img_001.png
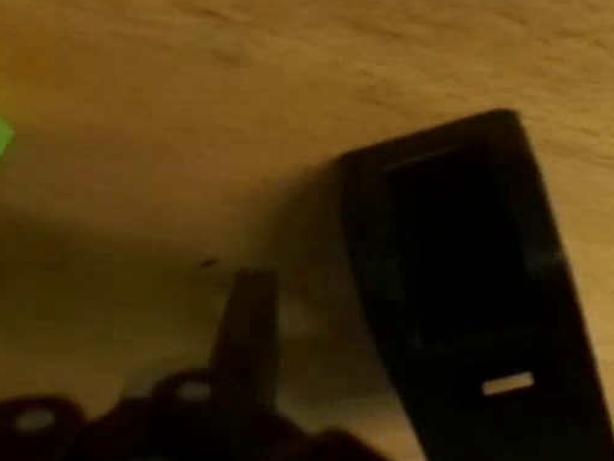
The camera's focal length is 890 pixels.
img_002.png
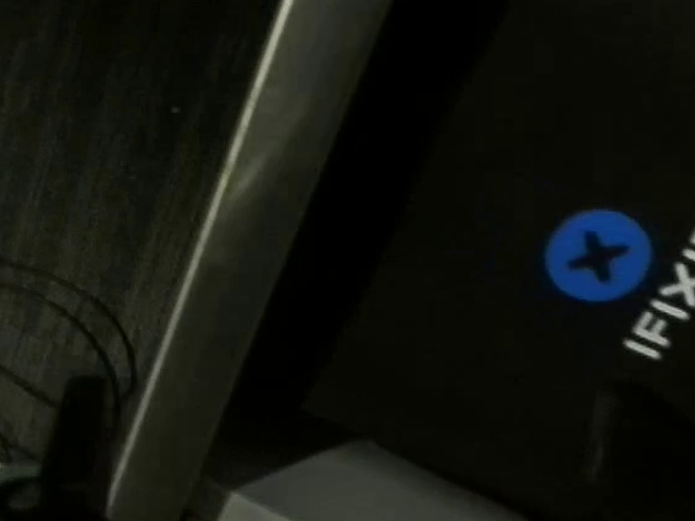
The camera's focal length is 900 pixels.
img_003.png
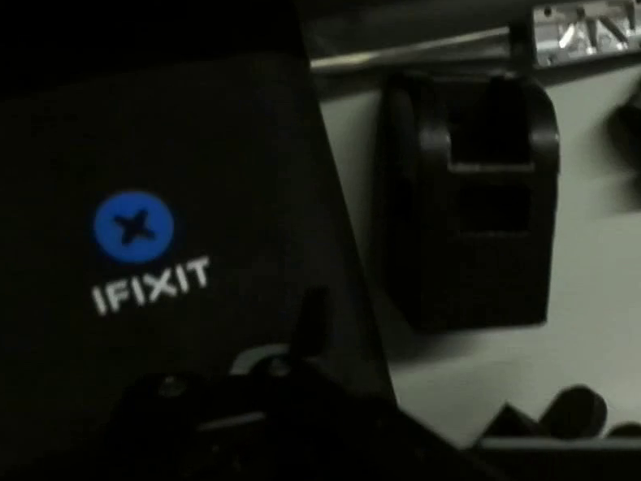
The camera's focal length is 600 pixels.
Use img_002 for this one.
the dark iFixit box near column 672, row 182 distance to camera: 206 mm
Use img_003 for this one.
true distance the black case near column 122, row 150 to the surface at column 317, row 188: 59 mm
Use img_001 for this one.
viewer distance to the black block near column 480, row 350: 197 mm
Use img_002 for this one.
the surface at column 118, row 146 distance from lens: 1144 mm
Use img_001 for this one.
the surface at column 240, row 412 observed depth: 113 mm
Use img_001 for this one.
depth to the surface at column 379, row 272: 198 mm
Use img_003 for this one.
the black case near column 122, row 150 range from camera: 176 mm
